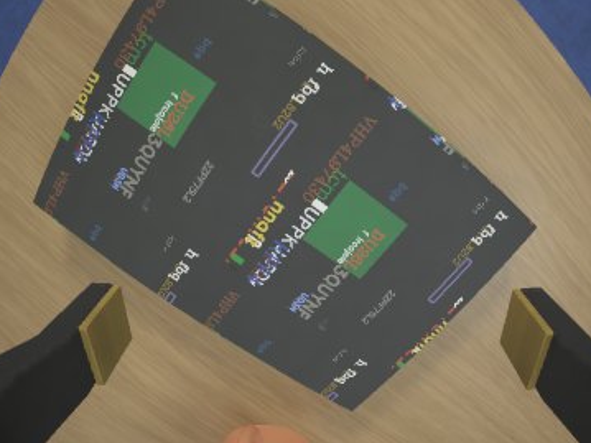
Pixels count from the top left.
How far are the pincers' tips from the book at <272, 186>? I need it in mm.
109 millimetres.
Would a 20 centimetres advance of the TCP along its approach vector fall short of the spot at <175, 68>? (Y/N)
N.
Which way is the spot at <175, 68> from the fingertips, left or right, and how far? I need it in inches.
Left by 2.7 inches.
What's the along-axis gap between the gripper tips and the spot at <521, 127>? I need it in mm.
136 millimetres.
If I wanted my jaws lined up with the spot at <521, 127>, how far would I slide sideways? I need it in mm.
Right by 117 millimetres.
